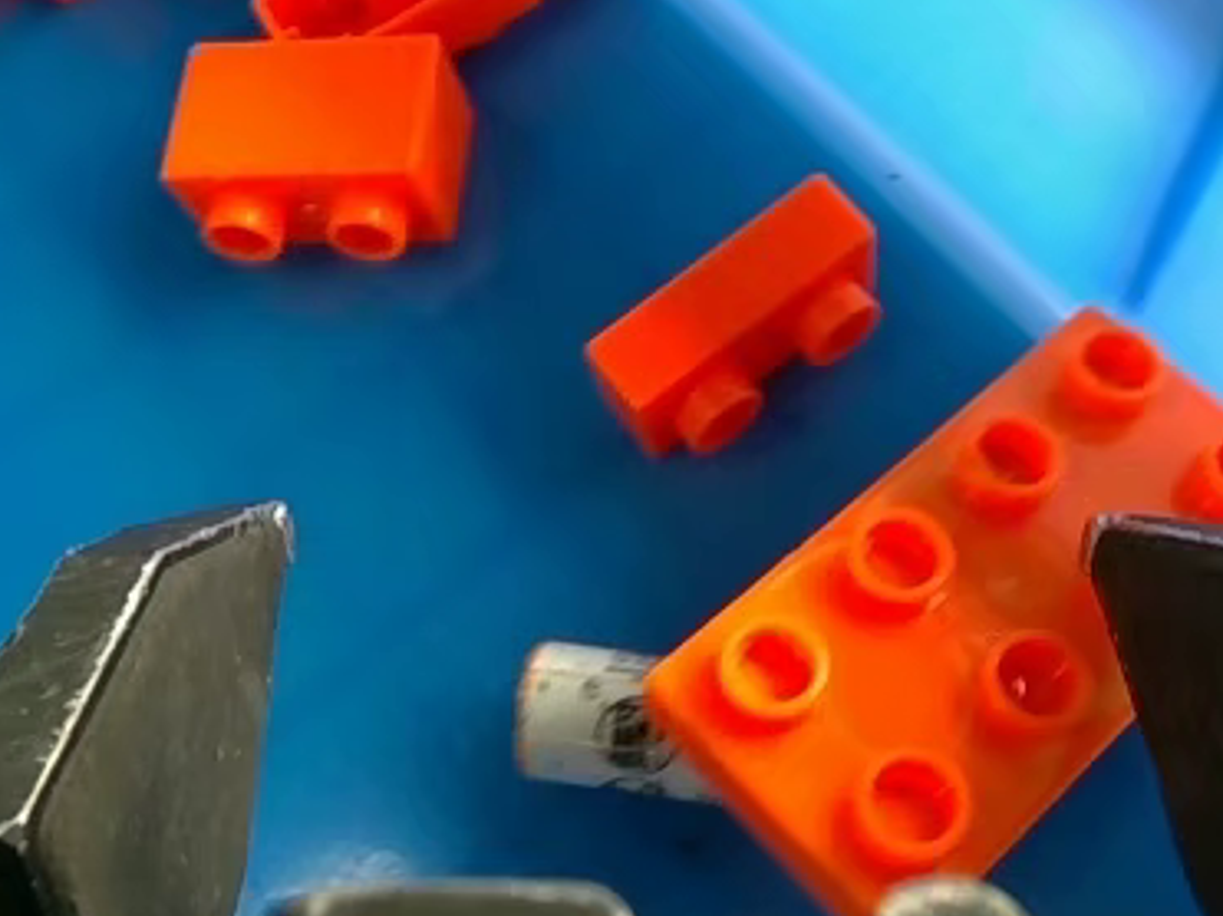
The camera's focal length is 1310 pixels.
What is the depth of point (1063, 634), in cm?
11.2
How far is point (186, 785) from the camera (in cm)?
7.7
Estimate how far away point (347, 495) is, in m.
0.154
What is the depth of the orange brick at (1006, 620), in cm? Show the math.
Physical size ≈ 3.0 cm
Edges: (876, 484), (1117, 737)
Apparent size = √((1117 − 876)² + (737 − 484)²) = 349 px
Depth = focal length × physical size ÷ apparent size = 1310 × 3.0 ÷ 349 = 11.3 cm
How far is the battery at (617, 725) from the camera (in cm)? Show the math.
Physical size ≈ 1.3 cm
Edges: (609, 784), (628, 650)
Apparent size = √((628 − 609)² + (784 − 650)²) = 135 px
Depth = focal length × physical size ÷ apparent size = 1310 × 1.3 ÷ 135 = 12.6 cm
